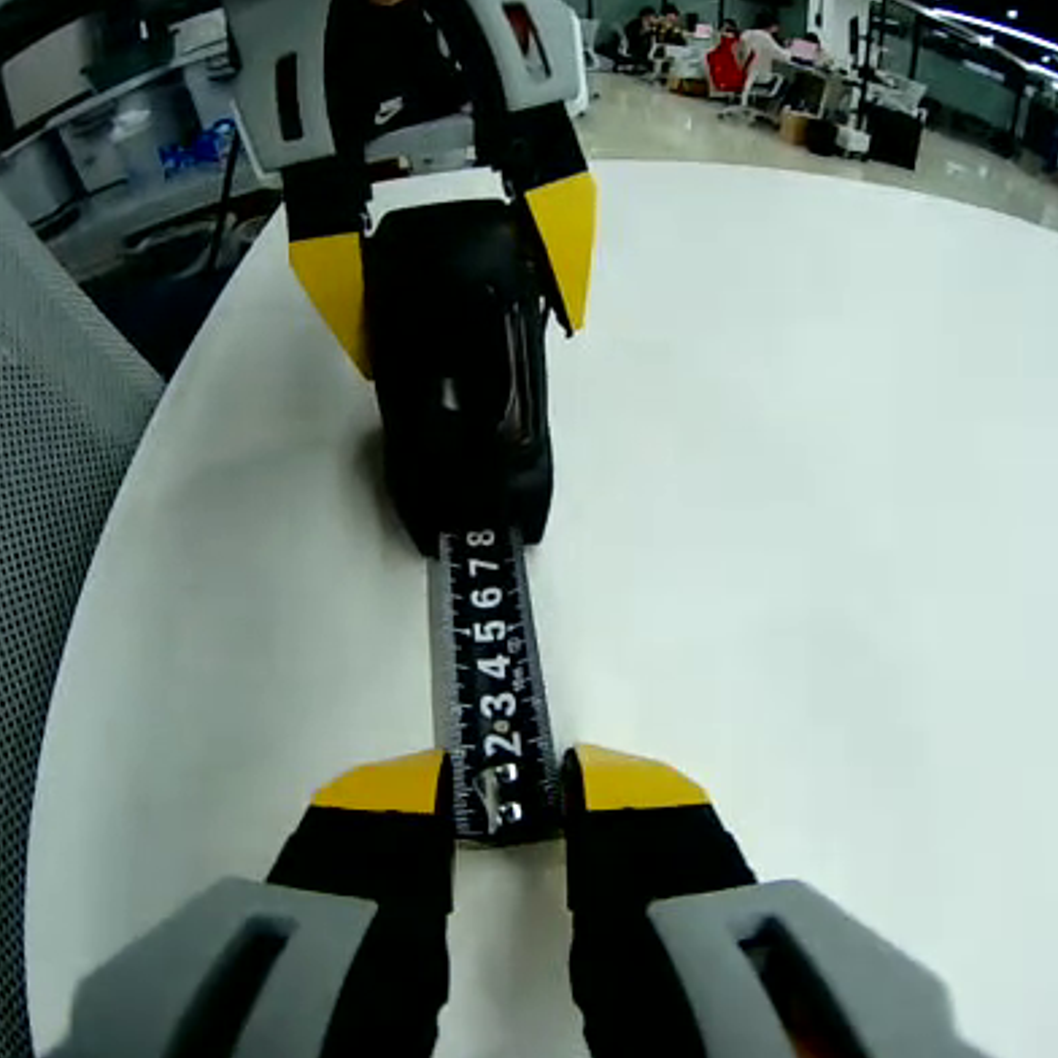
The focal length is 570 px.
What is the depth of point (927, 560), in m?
0.157
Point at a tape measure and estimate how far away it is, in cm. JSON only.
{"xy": [495, 721], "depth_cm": 12.4}
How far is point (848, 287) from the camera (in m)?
0.290
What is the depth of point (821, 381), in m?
0.224
